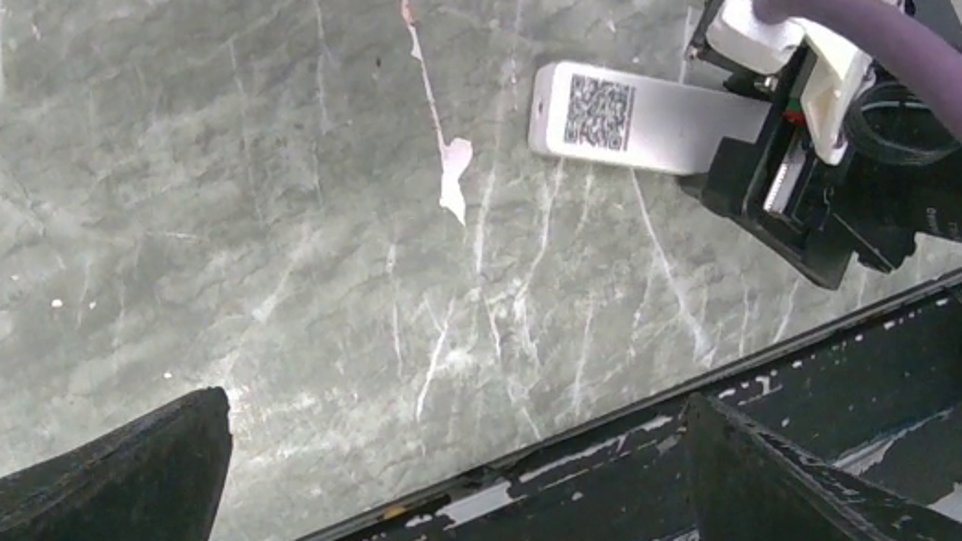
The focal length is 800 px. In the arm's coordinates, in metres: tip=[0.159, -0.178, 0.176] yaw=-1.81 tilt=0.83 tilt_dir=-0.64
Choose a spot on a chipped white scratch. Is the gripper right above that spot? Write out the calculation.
Chipped white scratch: pixel (451, 149)
Where the gripper would land: (301, 303)
Offset right in the image ~ 0.059 m
Offset up in the image ~ 0.060 m
Image right, in the arm's axes = (cos(yaw), sin(yaw)) = (cos(-1.81), sin(-1.81)) = (-0.237, -0.972)
Image up, in the arm's axes = (-sin(yaw), cos(yaw)) = (0.972, -0.237)
Move = offset right * image right + offset up * image up = 0.059 * (-0.237, -0.972) + 0.060 * (0.972, -0.237) = (0.044, -0.072) m
New position = tip + move = (0.159, -0.178) + (0.044, -0.072) = (0.203, -0.250) m
Length of the move = sqrt(0.044**2 + (-0.072)**2) = 0.084 m
Lined up (within 0.02 m)? 0.084 >= 0.02, so no
